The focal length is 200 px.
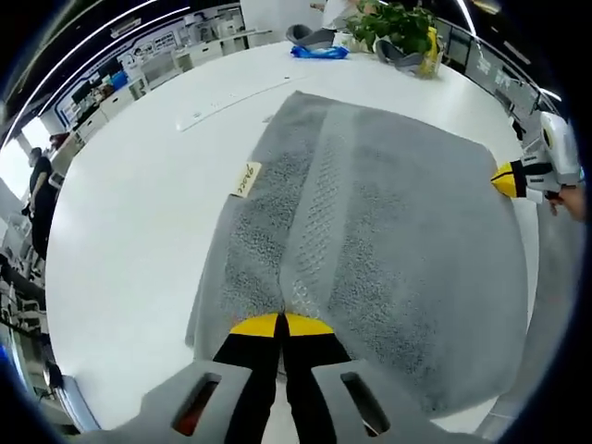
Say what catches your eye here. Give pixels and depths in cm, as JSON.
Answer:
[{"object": "towel", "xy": [370, 232], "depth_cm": 13.7}, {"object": "white table", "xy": [139, 203], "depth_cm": 19.2}]

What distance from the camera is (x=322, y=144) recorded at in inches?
7.33

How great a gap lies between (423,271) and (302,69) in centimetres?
48.0

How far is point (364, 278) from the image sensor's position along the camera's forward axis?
0.396 ft

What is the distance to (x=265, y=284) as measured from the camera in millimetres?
124

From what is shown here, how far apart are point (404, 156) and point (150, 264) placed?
0.279 meters

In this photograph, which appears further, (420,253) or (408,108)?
(408,108)

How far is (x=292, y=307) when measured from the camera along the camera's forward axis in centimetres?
11.4

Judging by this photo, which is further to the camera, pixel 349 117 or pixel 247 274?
pixel 349 117

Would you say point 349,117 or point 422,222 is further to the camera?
point 349,117

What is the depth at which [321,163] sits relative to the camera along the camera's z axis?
0.570 feet

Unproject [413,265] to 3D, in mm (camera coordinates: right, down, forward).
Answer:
(91, 29, 121)

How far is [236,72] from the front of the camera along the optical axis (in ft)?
1.320

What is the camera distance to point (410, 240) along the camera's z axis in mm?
131

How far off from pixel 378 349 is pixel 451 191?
168mm

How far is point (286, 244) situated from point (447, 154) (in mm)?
228

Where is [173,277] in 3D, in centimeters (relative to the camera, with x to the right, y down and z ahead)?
(-9.9, 4.5, 14.3)

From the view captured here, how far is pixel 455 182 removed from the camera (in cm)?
15.4
